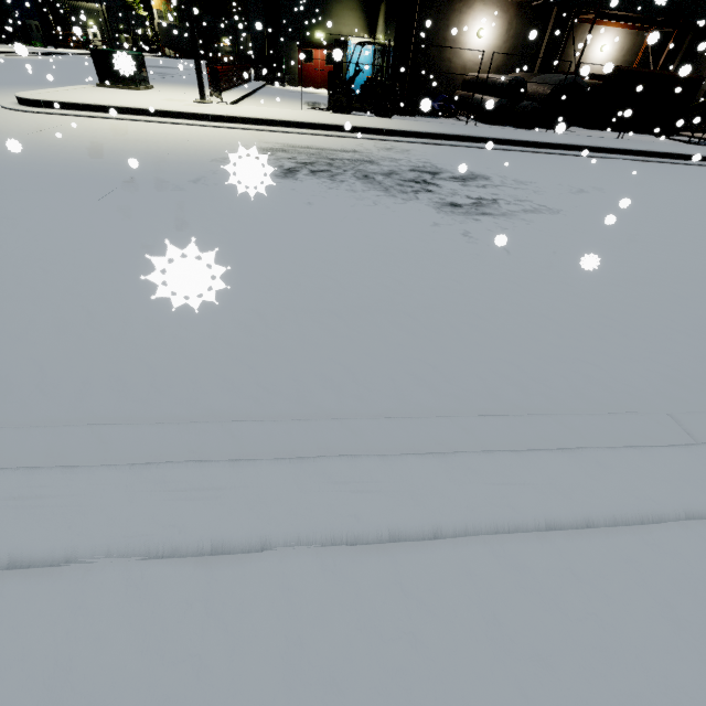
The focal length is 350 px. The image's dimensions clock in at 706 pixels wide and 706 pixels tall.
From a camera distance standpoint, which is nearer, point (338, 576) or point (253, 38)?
point (338, 576)

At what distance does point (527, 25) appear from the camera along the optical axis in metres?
18.1

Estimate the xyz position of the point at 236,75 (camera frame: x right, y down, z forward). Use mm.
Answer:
(-5970, -14233, 18109)

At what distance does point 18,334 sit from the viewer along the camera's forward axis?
2447mm

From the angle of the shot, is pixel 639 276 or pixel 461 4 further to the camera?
pixel 461 4

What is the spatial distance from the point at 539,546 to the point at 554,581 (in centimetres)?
12

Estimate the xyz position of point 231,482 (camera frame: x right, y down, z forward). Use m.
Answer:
(-0.49, 0.52, 1.41)

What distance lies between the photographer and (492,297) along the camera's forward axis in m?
3.46

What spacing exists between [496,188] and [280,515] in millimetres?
7518

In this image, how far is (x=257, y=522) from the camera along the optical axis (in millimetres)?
1301

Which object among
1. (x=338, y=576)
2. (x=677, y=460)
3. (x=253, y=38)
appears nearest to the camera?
(x=338, y=576)

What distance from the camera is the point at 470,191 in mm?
6586

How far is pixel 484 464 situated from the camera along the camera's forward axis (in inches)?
62.6

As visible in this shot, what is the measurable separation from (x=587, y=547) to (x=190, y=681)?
1428 mm

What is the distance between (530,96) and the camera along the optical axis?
16359mm

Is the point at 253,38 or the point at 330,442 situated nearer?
the point at 330,442

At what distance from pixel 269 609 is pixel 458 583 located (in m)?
0.65

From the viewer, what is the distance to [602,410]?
2.34 meters

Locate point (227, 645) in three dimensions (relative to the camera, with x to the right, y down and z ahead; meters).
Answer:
(-0.37, 0.88, 1.05)

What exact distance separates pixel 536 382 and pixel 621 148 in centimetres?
1362

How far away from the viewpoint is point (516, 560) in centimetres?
131

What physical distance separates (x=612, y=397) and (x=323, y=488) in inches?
86.4

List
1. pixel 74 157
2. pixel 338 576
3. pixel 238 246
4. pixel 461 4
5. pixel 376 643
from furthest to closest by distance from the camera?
1. pixel 461 4
2. pixel 74 157
3. pixel 238 246
4. pixel 338 576
5. pixel 376 643
